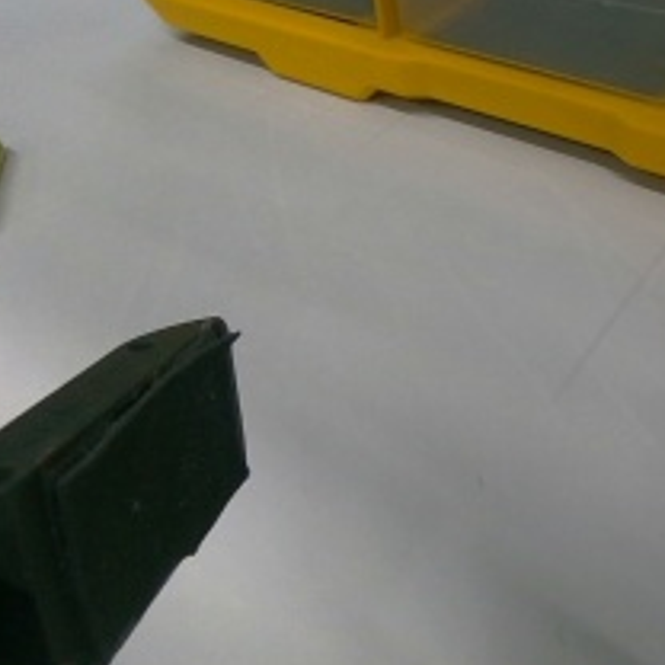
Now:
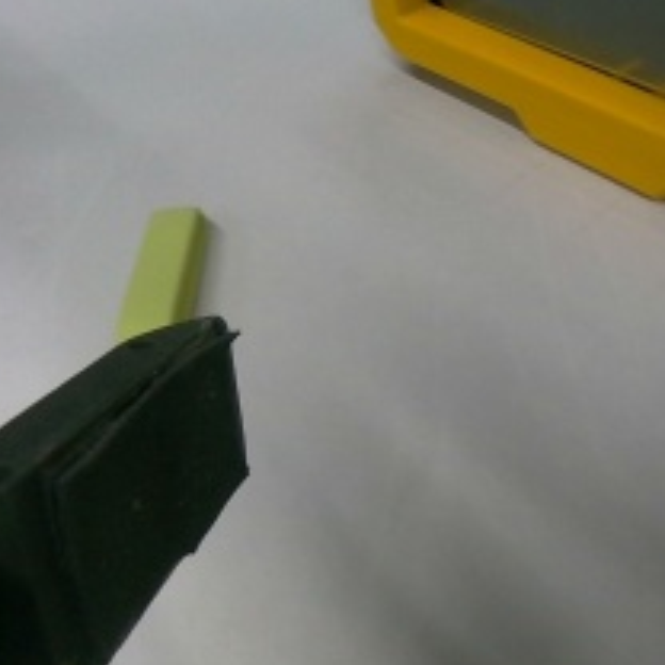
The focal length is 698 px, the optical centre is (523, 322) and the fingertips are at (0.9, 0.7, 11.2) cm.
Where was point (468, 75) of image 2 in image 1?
[220, 30]
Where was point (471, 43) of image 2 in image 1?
[224, 6]
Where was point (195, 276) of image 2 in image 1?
out of view
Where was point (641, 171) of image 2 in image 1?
[345, 79]
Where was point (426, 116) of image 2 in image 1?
[192, 68]
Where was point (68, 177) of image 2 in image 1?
out of view
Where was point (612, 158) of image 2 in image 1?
[325, 74]
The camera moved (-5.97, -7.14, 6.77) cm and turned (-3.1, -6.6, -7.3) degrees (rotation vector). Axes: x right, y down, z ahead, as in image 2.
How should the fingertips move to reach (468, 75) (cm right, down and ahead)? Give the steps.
Match in image 1: (220, 30)
Lens distortion: small
Without the rotation = (220, 30) rotated by (3.1, 6.6, 7.3) degrees = (346, -34)
Disparity in x = 346 - 468 = -122 px
Pixels from centre = 346 - 523 = -177 px
Depth = (focal length * move right - pixels from centre * move ahead) / disparity = (698 * (-5.97) - (-177) * 6.77) / (-122) = (-4167.06 - (-1198.29)) / (-122) = -2968.77 / (-122) = 24.3 cm
Right of the camera = (x - centre x) * depth / focal length = (468 - 523) * 24.3 / 698 = -1.9 cm
Down from the camera = (y - centre y) * depth / focal length = (75 - 322) * 24.3 / 698 = -8.6 cm
Offset = (right, down, depth) - fingertips = (-1.9, -8.6, 24.3) - (0.9, 0.7, 11.2) = (-2.8, -9.3, 13.1) cm
Between the fingers? no
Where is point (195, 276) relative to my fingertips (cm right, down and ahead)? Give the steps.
Match in image 1: out of view, so can't triangulate
Depth by eye: about 18.8 cm
Right of the camera = (x - centre x) * depth / focal length = (195 - 523) * 18.8 / 698 = -8.8 cm
Down from the camera = (y - centre y) * depth / focal length = (276 - 322) * 18.8 / 698 = -1.2 cm
Offset = (right, down, depth) - fingertips = (-8.8, -1.2, 18.8) - (0.9, 0.7, 11.2) = (-9.7, -1.9, 7.6) cm
Between the fingers? no
